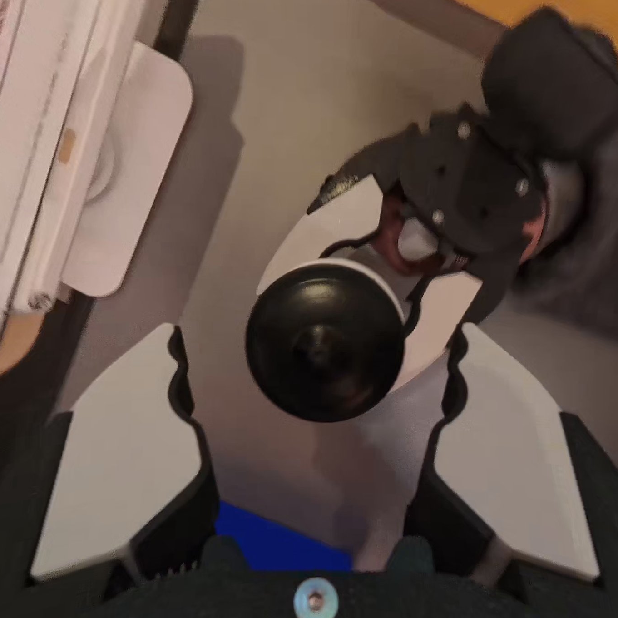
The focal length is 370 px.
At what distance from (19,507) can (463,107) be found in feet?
0.75

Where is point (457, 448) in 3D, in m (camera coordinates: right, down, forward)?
(0.031, 0.029, 0.072)

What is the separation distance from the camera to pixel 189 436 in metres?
0.08

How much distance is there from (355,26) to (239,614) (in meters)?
0.41

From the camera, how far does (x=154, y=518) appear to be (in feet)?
0.20

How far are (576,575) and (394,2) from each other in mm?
407

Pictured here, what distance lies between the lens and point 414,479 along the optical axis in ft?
1.17

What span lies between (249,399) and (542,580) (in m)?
0.34

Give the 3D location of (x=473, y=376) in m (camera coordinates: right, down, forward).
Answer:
(0.043, 0.018, 0.093)

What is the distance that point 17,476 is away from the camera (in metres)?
0.07

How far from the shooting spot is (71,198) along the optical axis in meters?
0.23

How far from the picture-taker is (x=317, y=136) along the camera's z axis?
1.134ft

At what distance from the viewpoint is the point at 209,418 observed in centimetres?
37.2

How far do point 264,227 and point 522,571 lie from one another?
0.33 m

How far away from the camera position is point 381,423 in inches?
14.02

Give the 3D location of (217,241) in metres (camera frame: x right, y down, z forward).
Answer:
(-0.087, -0.061, 0.360)

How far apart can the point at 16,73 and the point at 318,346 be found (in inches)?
8.55

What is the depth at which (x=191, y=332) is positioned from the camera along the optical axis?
1.207ft
